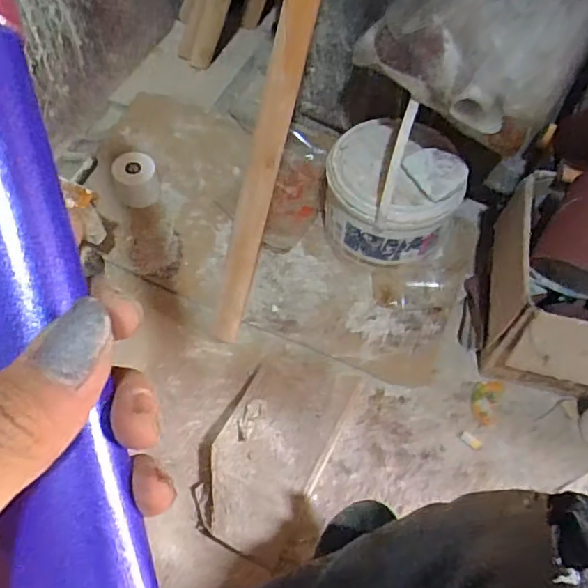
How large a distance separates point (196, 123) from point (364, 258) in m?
0.376

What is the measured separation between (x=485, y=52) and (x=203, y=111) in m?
0.491

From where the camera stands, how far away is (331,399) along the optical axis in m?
0.693

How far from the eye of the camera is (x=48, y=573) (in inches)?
5.26

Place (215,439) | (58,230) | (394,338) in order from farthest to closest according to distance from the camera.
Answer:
(394,338)
(215,439)
(58,230)

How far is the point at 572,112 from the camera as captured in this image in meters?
0.669

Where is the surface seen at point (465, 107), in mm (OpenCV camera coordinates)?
(189, -206, 605)

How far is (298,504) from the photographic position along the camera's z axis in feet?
2.028

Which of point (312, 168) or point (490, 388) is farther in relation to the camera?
point (312, 168)

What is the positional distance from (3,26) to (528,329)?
57.3cm

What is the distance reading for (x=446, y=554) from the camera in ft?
1.065

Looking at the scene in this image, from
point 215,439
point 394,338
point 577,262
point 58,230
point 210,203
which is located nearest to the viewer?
point 58,230

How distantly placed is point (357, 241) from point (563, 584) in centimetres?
51.2

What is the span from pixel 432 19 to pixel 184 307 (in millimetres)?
468

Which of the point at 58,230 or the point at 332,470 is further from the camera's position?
the point at 332,470

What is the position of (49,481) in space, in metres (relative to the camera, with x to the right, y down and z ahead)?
(-0.059, 0.045, 0.133)

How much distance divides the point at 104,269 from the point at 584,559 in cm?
67.5

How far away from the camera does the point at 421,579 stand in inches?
12.85

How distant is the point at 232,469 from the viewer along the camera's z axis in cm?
63.7

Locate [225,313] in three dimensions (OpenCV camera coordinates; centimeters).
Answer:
(-8.7, 2.5, 69.8)

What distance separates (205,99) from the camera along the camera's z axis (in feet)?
3.172

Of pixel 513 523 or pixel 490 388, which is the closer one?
pixel 513 523

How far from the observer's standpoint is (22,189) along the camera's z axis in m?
0.130
